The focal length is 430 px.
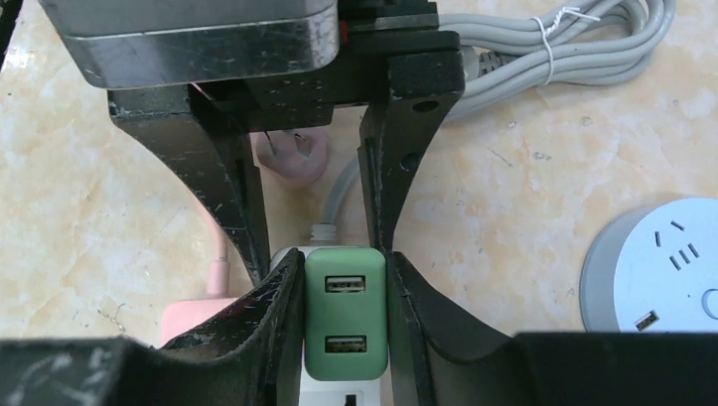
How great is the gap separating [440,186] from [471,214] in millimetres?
23

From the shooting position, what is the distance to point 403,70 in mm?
114

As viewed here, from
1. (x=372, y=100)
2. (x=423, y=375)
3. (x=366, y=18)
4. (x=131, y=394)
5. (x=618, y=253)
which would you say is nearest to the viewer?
(x=131, y=394)

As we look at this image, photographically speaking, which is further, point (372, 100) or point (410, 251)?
point (410, 251)

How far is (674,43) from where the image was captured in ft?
0.891

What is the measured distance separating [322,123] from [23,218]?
0.167 meters

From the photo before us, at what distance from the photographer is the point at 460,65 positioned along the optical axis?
11.5 cm

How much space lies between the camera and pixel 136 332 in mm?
215

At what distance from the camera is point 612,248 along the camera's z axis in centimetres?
21.8

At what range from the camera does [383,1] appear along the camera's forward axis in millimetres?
120

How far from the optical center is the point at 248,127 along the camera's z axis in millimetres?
185

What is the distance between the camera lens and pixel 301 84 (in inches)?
5.19

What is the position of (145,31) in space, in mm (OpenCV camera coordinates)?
(-33, -26, 66)

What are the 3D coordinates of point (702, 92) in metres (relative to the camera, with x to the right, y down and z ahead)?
(0.217, -0.070, 0.266)

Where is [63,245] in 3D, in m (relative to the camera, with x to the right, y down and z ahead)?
(-0.153, 0.022, 0.221)

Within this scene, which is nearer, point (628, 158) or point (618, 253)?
point (618, 253)

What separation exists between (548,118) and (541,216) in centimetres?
6.1

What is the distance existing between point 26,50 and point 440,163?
0.243 m

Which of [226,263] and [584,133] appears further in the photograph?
[584,133]

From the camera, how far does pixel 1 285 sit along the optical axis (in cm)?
21.5

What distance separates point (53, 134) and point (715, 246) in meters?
0.353

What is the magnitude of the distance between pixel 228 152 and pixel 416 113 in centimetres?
6.5

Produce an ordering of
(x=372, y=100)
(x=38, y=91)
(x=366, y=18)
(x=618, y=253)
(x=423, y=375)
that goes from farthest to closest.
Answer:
1. (x=38, y=91)
2. (x=618, y=253)
3. (x=372, y=100)
4. (x=366, y=18)
5. (x=423, y=375)
